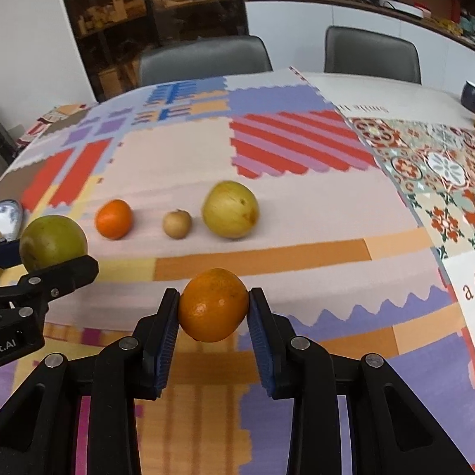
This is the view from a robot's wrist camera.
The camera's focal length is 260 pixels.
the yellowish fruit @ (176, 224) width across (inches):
1
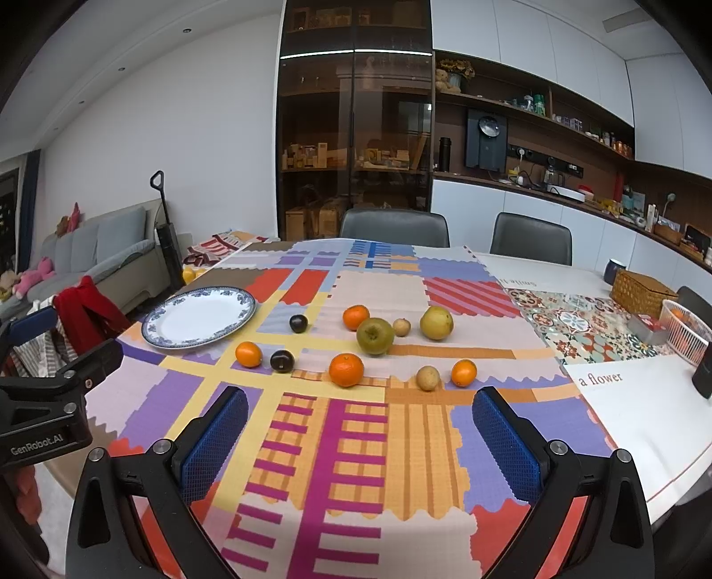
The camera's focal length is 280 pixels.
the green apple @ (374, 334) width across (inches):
2
